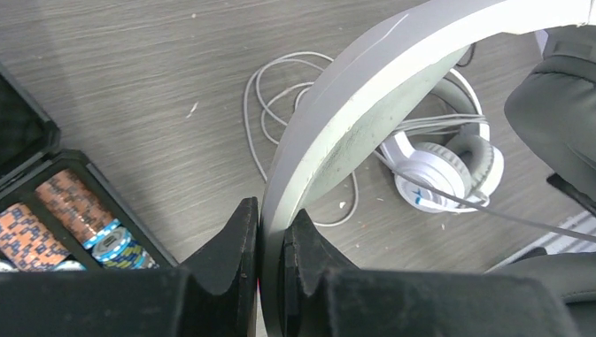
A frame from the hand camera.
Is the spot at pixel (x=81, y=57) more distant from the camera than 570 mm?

No

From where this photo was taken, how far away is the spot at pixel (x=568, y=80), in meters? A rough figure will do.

The depth of the spot at pixel (x=568, y=80) is 0.13 m.

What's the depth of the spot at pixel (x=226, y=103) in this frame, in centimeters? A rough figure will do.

The distance from the camera to the spot at pixel (x=226, y=103) is 49 cm.

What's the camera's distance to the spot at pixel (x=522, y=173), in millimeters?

The distance from the camera to the spot at pixel (x=522, y=173) is 703 mm.

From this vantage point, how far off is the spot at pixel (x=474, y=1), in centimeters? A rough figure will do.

The spot at pixel (x=474, y=1) is at a depth of 10 cm.

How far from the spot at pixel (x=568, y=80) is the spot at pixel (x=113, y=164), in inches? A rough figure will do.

The estimated distance from the spot at pixel (x=568, y=80) to the spot at pixel (x=113, y=164) is 17 in.

